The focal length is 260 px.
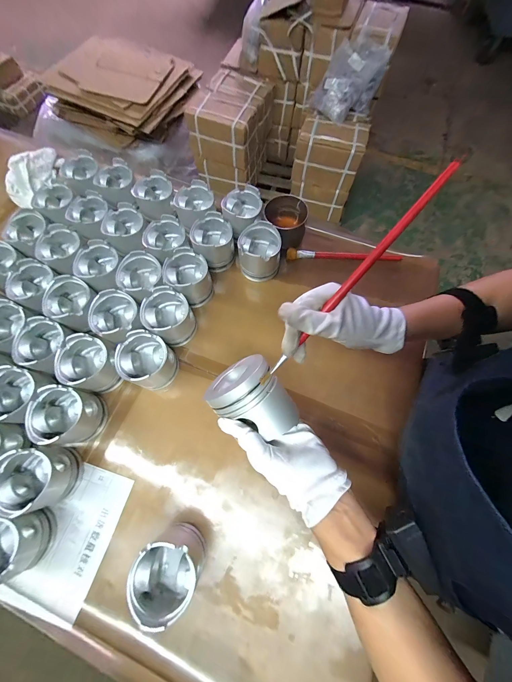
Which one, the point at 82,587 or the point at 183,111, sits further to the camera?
the point at 183,111

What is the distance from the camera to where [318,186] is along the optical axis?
146.7 centimetres

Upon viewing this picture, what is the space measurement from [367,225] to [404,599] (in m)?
2.060

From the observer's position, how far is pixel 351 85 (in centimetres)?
125.2

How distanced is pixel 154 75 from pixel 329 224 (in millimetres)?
1312

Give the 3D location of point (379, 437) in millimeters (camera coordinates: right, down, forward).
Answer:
(231, 181, 489)

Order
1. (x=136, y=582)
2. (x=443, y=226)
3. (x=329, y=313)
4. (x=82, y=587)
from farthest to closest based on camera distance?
(x=443, y=226) → (x=82, y=587) → (x=136, y=582) → (x=329, y=313)

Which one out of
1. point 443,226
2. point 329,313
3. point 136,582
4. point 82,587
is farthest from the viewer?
point 443,226

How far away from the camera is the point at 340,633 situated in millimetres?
391

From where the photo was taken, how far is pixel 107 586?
41.9cm

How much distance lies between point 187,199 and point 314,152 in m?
1.001

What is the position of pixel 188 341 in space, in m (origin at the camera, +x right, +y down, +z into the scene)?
(-0.143, 0.001, 0.558)

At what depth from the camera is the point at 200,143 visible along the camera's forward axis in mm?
1436

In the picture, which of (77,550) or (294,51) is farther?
(294,51)

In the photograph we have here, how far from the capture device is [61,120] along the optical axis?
58.49 inches

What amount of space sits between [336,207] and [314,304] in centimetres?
161.5

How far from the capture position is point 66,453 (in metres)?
0.457

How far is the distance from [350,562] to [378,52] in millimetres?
1953

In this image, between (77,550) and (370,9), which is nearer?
(77,550)

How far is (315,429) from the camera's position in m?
0.496

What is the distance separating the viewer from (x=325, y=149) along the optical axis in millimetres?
1277

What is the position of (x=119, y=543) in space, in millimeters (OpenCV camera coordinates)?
(-229, 340, 438)
